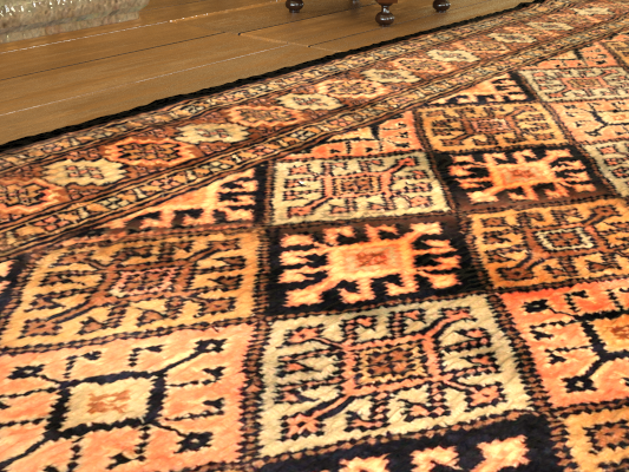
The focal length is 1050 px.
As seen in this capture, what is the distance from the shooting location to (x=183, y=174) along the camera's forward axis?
13.5 feet

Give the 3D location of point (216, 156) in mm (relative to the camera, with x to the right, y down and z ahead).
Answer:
(-403, -328, 4356)

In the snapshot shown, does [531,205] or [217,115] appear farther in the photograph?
[217,115]

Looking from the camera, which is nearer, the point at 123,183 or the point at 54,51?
the point at 123,183

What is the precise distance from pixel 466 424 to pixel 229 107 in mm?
2878

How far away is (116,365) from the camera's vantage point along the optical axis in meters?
2.72

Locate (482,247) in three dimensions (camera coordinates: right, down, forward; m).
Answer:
(0.56, 0.04, 3.49)

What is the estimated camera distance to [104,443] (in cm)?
238

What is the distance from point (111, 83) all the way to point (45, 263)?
243 cm

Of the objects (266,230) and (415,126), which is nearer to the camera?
(266,230)

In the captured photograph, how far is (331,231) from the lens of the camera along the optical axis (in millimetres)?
3600

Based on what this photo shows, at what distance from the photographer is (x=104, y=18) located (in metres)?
1.12

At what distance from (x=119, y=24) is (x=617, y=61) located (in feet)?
10.6

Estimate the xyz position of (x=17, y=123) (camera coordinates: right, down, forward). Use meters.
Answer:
(-1.34, -0.51, 4.83)

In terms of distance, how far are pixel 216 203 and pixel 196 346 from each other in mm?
1104

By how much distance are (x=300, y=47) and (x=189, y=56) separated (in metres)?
0.71

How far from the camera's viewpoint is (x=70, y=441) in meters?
2.38

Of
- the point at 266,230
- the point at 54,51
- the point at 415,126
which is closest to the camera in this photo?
the point at 266,230

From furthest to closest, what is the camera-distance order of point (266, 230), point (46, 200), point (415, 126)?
point (415, 126), point (46, 200), point (266, 230)

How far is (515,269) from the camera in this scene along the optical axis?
3326 mm

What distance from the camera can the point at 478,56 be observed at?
20.7 ft

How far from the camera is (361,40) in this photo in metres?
6.76

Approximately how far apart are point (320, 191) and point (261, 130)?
843 millimetres
